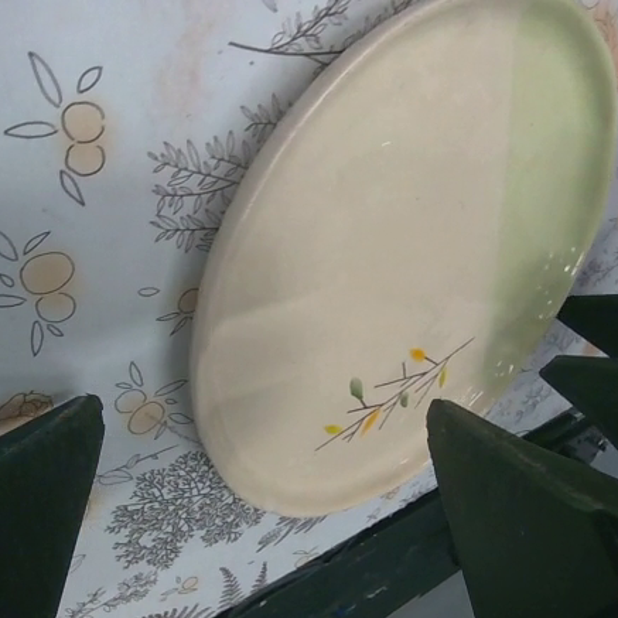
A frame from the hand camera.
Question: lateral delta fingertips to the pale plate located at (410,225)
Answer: It's 50 mm to the right.

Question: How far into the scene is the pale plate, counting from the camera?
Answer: 192 mm.

